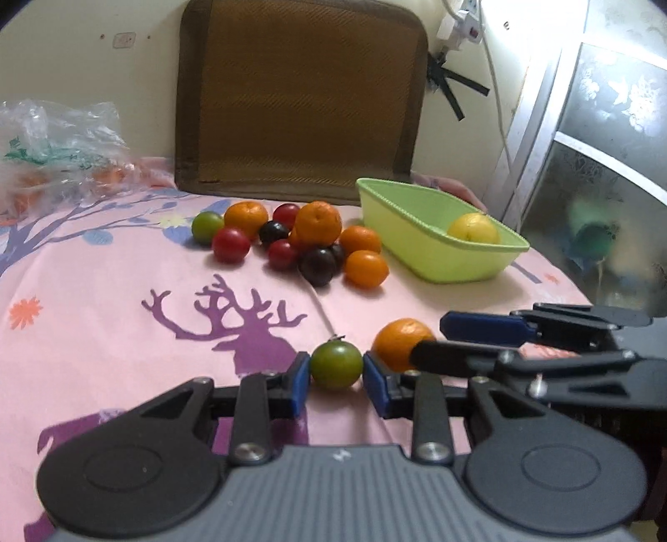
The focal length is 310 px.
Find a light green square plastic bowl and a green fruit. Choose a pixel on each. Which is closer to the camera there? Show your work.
Light green square plastic bowl: at (411, 217), depth ≈ 26.2 cm
Green fruit: at (337, 364), depth ≈ 14.5 cm
Comparison: 14.5 < 26.2
Closer: green fruit
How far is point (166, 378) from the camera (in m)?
0.14
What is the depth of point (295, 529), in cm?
3.7
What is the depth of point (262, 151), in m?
0.42
